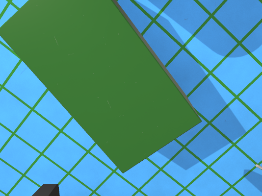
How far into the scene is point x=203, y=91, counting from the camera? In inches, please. 11.5in.
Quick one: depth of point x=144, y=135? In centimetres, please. 21.2cm.
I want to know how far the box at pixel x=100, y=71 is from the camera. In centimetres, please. 19.8cm.
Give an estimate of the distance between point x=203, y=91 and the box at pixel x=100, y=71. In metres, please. 0.146m.
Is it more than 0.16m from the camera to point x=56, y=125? Yes.
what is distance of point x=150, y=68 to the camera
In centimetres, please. 19.6cm.
